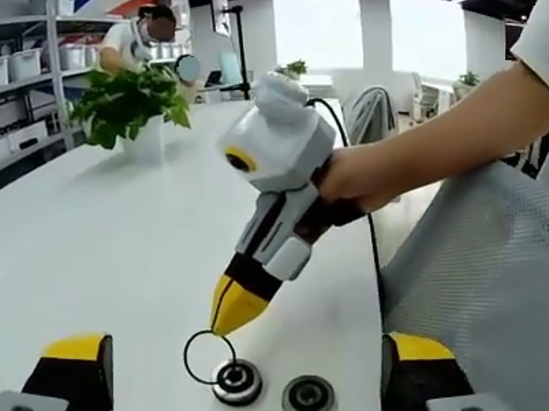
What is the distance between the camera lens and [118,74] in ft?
2.249

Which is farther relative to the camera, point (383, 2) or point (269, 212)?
point (383, 2)

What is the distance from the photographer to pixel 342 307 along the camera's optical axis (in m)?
0.298

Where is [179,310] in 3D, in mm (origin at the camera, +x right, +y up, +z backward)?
(-106, -119, -299)

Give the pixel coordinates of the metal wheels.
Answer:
(235, 384)

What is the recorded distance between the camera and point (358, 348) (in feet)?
0.815

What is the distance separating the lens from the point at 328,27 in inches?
191.58

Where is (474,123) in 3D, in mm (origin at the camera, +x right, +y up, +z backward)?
(185, 75, -213)

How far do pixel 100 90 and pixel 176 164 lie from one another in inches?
12.75

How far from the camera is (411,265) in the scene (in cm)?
30.0

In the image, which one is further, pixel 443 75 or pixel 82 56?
pixel 443 75

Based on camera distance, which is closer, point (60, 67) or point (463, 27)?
point (60, 67)

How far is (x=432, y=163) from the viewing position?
232mm

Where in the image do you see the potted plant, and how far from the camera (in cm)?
(135, 100), 69.1 cm

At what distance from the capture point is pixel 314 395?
191mm

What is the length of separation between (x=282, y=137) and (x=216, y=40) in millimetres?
5987

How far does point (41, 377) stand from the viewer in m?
0.056

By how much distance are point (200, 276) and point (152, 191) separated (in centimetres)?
32.0

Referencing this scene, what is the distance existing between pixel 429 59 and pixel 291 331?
20.785ft
